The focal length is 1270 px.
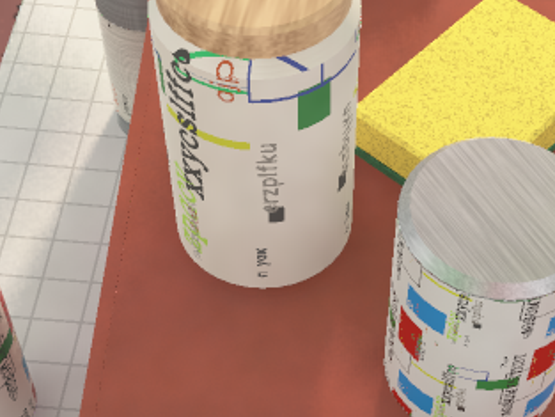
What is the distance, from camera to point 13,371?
653mm

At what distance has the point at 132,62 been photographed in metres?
0.761

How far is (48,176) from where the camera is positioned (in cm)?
80.2

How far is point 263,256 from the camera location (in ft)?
1.754

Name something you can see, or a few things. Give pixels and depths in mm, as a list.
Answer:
- jar [257,87]: 456 mm
- can [486,284]: 426 mm

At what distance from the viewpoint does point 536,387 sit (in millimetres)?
483

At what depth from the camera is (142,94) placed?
63.2cm

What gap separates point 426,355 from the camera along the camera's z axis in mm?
472

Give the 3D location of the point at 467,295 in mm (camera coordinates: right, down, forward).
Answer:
(65, 30, 429)

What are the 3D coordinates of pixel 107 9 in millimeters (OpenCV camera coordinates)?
(-94, -111, 738)

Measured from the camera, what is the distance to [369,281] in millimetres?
561
